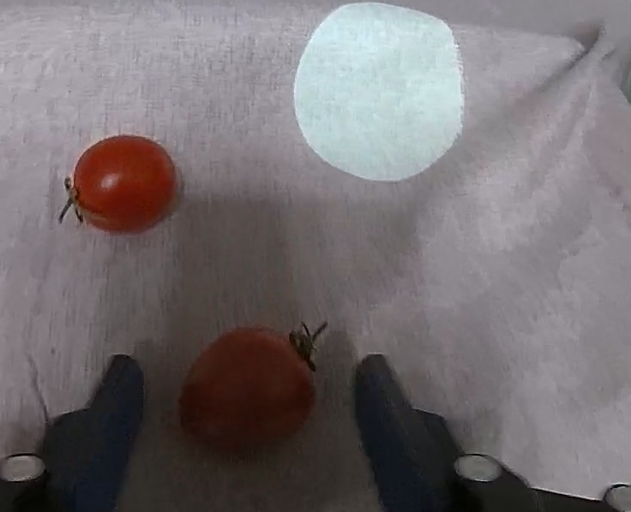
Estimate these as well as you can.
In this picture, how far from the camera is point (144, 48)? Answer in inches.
6.0

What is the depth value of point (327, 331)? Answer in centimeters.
14.4

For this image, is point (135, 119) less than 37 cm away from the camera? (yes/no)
Yes

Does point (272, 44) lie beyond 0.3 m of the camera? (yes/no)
No

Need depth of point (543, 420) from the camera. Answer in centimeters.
14.3

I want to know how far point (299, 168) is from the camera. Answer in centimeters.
17.0

